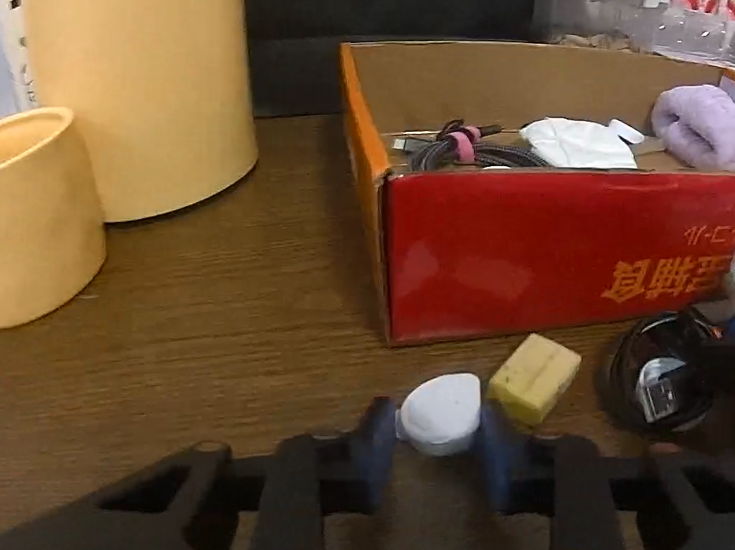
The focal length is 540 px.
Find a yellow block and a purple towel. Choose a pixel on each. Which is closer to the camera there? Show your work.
Yellow block: at (534, 368), depth ≈ 17.9 cm
Purple towel: at (705, 127), depth ≈ 35.0 cm
Compare the depths: 17.9 < 35.0
Closer: yellow block
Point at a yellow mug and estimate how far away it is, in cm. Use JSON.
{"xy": [6, 227], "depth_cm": 17.2}
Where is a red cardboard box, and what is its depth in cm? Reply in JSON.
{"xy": [586, 263], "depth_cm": 19.1}
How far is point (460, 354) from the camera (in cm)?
20.0
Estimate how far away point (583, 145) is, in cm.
34.7
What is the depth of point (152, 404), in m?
0.170
